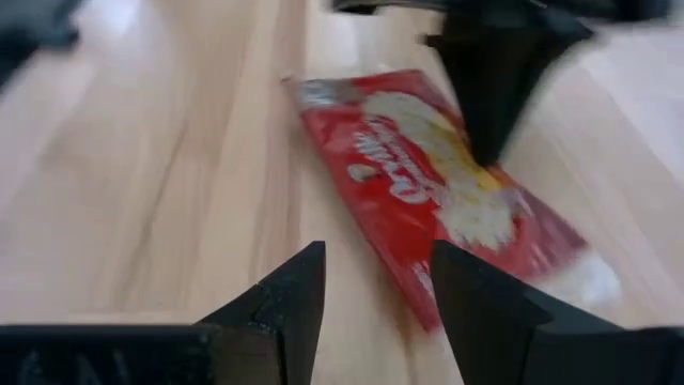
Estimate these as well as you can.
Operator: Compared with the jaws, is the bag seen at (428,182) on the left or the right?
Robot: right
Operator: How far forward of the tool tip is the bag seen at (428,182), along the tool axis?
Robot: approximately 7.4 centimeters
